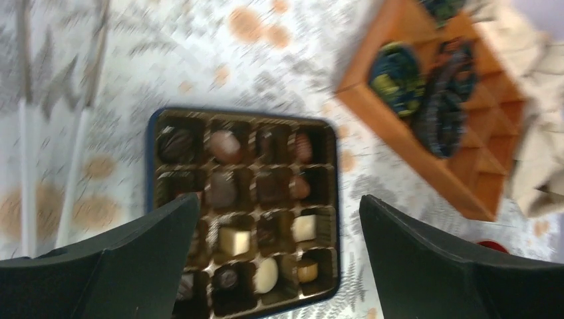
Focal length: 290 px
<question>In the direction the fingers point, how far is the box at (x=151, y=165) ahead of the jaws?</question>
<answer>5.5 centimetres</answer>
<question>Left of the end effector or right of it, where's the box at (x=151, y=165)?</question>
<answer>Left</answer>
